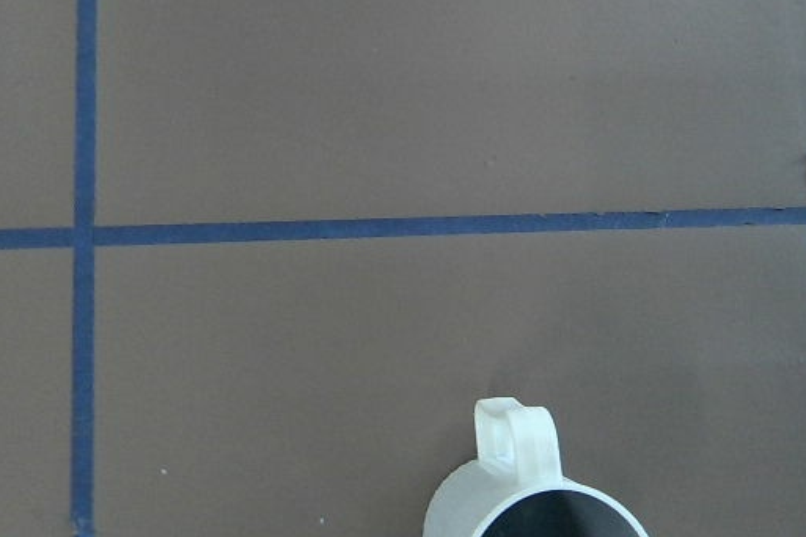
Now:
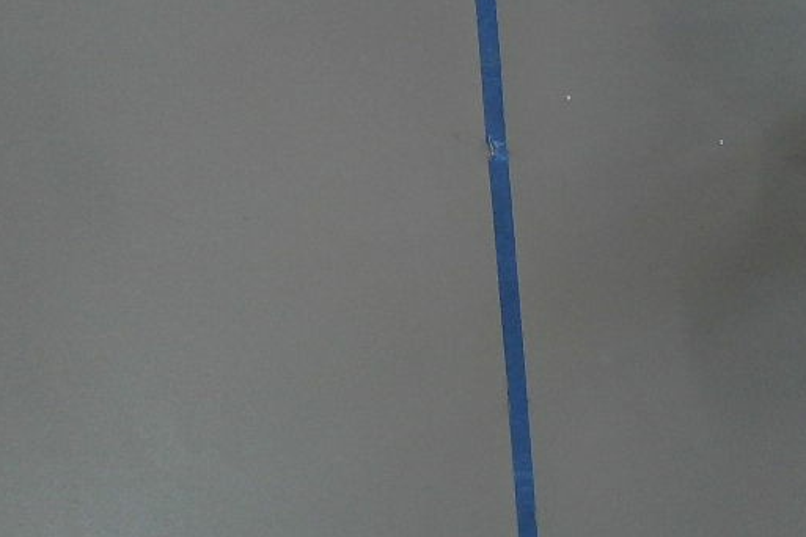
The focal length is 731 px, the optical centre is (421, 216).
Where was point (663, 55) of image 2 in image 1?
[265, 429]
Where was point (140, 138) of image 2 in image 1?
out of view
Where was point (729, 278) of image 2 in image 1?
out of view
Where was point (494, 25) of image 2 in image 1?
[89, 393]
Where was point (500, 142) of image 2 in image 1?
[85, 519]
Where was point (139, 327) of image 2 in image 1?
out of view
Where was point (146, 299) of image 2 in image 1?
out of view
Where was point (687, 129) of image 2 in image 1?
[286, 506]
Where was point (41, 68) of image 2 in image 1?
out of view
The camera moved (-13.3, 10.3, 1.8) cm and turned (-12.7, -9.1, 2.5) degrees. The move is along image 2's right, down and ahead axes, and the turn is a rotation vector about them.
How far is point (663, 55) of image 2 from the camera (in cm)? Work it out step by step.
Same point in image 1: (265, 429)
Lens distortion: small
With the camera's turn undone = (265, 429) rotated by (12.7, 9.1, -2.5) degrees = (393, 262)
Parallax in x = 393 - 663 = -270 px
Pixels from centre = 393 - 421 = -28 px
Depth = (focal length * move right - pixels from centre * move ahead) / parallax = (731 * (-13.3) - (-28) * 1.8) / (-270) = (-9722.3 - (-50.4)) / (-270) = -9671.9 / (-270) = 35.8 cm
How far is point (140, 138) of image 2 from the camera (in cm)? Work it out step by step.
Same point in image 1: out of view, so can't triangulate
Depth ≈ 36.5 cm
